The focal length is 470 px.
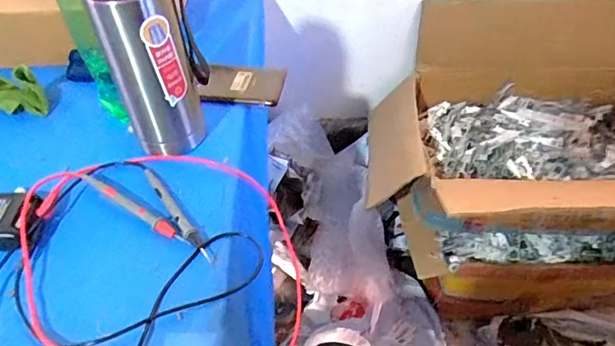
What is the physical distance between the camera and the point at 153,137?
0.52 metres

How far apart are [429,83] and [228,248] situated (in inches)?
28.82

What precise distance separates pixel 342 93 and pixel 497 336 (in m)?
0.61

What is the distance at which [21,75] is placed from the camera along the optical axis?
574mm

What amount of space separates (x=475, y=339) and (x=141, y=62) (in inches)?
34.66

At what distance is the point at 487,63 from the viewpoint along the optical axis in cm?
96.0

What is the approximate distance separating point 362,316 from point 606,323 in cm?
50.2

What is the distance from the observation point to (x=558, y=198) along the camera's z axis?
0.66 meters

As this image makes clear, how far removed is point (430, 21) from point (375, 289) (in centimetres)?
55.2

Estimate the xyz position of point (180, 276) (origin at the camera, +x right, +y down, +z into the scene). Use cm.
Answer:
(-11.4, 9.3, 42.4)

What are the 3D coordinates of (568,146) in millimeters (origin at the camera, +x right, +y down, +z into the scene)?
(500, -51, 908)

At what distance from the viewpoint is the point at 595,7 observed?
838 mm

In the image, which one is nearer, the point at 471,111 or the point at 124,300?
the point at 124,300

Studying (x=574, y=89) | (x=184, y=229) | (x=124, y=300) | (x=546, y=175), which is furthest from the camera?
(x=574, y=89)

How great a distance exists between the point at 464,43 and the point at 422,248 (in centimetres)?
41.2

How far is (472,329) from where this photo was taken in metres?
1.00

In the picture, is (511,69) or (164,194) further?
(511,69)

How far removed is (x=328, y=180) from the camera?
995 mm

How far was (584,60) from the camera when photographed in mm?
922

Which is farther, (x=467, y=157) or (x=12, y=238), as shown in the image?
(x=467, y=157)

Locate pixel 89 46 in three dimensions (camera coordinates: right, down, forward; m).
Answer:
(-0.236, -0.137, 0.511)

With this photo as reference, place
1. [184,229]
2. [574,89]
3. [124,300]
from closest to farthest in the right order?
1. [124,300]
2. [184,229]
3. [574,89]

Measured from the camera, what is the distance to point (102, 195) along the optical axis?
484 mm
